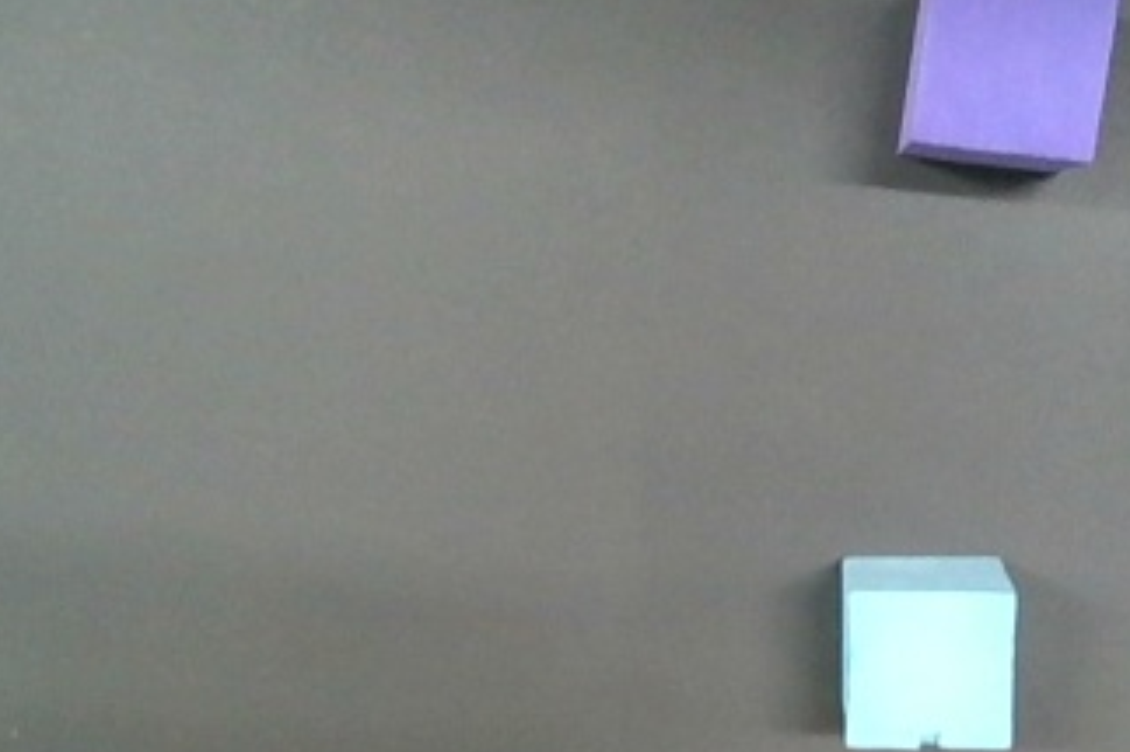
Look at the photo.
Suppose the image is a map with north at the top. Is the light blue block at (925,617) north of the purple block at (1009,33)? No.
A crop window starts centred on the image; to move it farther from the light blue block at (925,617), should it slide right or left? Left.
